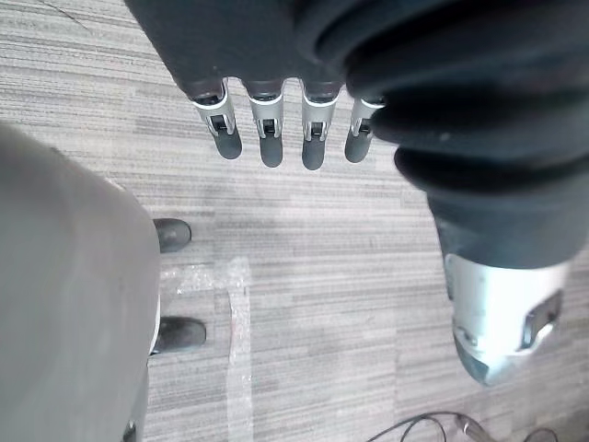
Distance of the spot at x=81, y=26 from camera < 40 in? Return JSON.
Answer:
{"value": true}
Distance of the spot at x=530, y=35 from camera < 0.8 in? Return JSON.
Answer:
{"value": false}
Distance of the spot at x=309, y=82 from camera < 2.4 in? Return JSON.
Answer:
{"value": false}
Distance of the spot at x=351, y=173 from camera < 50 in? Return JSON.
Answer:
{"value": true}
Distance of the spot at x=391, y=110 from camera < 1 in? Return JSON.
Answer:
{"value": false}
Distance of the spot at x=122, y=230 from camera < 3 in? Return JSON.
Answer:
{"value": false}
